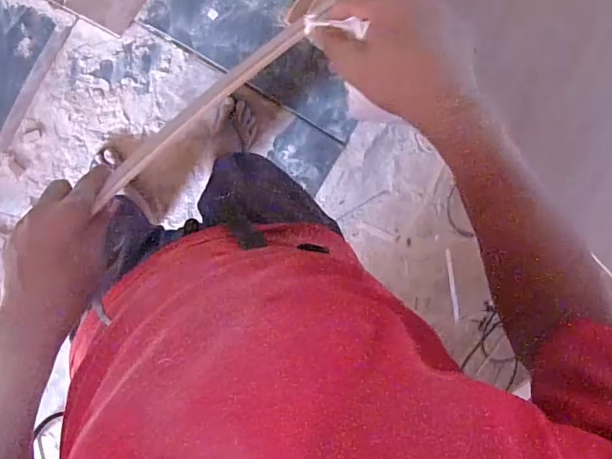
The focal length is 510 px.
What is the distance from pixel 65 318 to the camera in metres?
0.336

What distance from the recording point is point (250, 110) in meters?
1.289

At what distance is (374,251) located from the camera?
5.155 ft

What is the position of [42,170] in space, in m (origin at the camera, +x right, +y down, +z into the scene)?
(-0.678, -0.161, 1.169)

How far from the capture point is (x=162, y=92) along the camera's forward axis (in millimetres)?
1224

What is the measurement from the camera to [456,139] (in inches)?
13.22

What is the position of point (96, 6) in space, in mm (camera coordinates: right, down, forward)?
(-515, -559, 1086)

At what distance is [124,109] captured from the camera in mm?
1205

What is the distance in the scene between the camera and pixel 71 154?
1.193m

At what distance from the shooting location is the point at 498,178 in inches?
13.35

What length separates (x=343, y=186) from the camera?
4.721 ft
